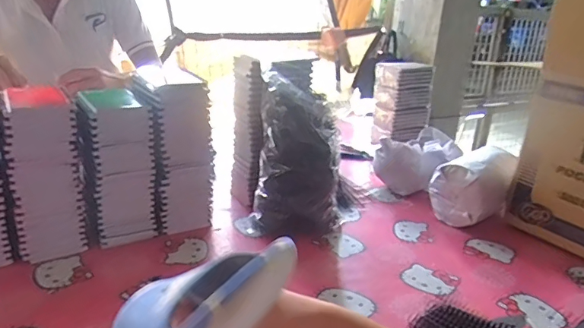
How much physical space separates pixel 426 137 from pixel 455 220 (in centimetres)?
30.2

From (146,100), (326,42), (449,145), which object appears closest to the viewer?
(146,100)

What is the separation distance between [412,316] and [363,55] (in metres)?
1.952

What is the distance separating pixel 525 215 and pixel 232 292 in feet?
2.632

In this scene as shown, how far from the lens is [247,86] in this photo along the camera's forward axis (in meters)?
0.839

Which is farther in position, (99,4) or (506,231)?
(99,4)

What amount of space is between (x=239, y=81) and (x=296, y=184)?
23.4 cm

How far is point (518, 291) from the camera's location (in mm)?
694

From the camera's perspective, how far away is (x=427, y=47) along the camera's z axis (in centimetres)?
229.1

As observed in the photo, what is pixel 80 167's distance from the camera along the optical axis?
2.274 ft

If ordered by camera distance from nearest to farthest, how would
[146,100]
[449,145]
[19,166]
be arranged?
[19,166], [146,100], [449,145]

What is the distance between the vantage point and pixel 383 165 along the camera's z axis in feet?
3.391

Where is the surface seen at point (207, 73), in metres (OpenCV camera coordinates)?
(-0.350, -0.378, 1.936)

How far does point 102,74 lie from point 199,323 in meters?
0.915

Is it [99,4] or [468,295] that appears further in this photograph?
[99,4]

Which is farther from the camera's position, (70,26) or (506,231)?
(70,26)

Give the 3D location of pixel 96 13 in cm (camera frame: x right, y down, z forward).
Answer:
(-50.8, -39.3, 121.1)

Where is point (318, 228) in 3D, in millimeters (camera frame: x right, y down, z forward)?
(48, 115, 824)

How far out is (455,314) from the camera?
23.79 inches

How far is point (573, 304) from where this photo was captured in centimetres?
66.6

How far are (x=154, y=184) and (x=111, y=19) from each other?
687 mm

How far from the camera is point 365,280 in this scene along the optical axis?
0.700 metres

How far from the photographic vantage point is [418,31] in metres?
2.328
